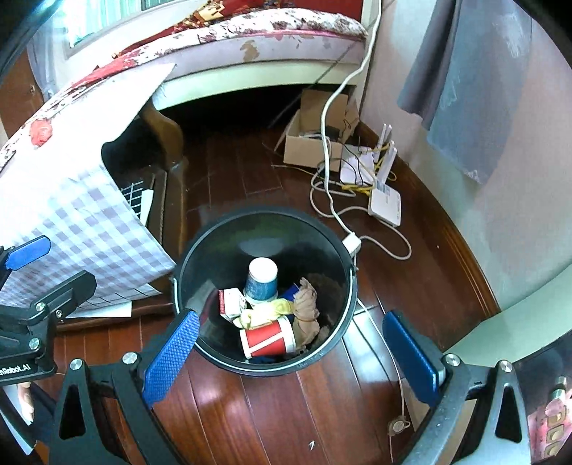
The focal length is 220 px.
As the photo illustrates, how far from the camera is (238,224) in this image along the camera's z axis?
1.127ft

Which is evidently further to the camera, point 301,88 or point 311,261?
point 301,88

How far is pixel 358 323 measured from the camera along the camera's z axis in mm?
466

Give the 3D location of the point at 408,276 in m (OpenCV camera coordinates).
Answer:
(0.333, 0.116, 0.531)

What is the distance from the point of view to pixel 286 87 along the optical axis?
0.820 m

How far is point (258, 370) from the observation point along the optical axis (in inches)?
7.97

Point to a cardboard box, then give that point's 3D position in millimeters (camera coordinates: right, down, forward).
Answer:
[312, 142], at (86, -297, 692)

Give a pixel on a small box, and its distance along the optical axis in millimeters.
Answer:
[231,300], 387 millimeters

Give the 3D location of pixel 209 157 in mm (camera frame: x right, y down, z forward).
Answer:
(-304, -302, 819)

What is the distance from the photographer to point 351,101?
0.776m

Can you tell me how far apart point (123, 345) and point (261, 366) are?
46.8 cm

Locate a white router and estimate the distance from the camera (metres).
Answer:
(385, 201), 0.632 metres

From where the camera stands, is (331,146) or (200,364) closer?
(200,364)

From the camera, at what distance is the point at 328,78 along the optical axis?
0.691 m

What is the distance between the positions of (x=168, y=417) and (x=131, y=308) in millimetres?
266

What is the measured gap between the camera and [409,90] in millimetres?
390

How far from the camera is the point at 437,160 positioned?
0.557 metres

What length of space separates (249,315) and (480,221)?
2.091ft

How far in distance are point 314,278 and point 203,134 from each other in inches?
34.76

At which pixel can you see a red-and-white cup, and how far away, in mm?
(268, 338), 316 mm

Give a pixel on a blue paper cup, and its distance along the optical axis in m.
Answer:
(262,280), 0.394 m

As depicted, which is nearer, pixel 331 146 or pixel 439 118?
pixel 439 118
